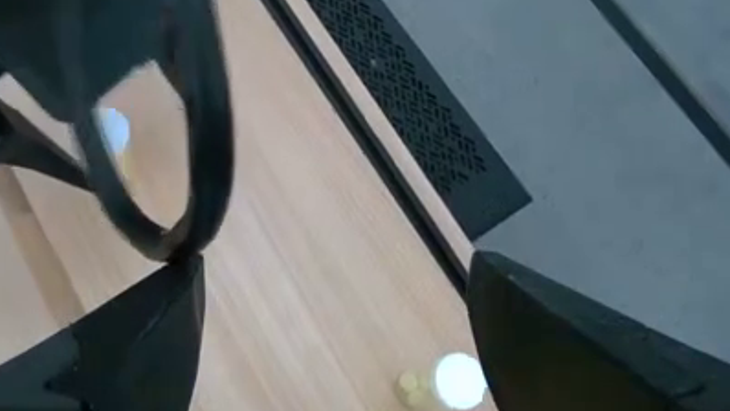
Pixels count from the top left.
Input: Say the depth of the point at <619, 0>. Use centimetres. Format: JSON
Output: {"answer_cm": 187}
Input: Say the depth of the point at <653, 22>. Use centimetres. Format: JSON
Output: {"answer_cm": 187}
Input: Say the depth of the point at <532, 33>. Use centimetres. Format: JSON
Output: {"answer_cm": 172}
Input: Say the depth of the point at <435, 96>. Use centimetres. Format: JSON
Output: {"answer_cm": 83}
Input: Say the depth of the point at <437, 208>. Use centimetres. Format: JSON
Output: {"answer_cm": 44}
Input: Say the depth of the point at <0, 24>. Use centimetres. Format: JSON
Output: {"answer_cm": 17}
